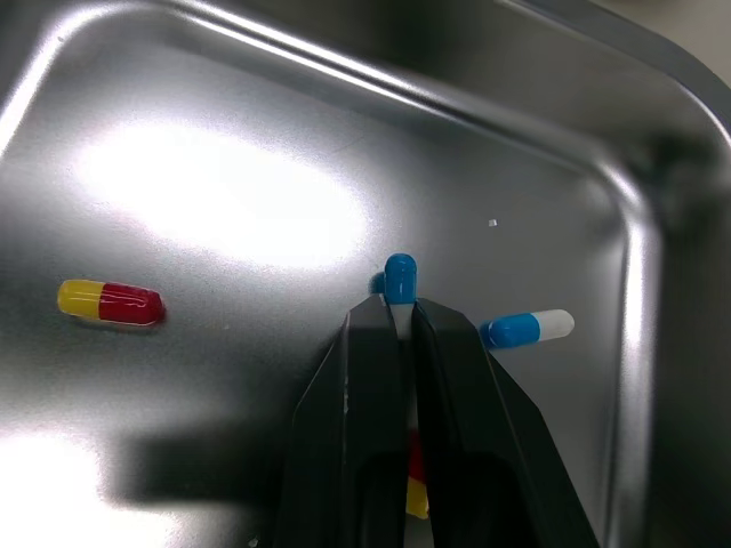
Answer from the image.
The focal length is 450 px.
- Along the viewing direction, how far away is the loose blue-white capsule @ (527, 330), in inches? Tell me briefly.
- Estimated at 4.4 inches.
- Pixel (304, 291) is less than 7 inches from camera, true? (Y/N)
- Y
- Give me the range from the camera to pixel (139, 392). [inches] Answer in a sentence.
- It's about 3.5 inches away.
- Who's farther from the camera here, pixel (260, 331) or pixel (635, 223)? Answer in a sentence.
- That would be pixel (635, 223).
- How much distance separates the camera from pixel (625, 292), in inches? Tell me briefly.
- Close to 4.9 inches.
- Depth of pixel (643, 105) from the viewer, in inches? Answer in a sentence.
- I'd say 4.7 inches.
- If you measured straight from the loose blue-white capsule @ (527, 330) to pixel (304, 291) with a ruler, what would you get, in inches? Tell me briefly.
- Best guess: 2.2 inches.
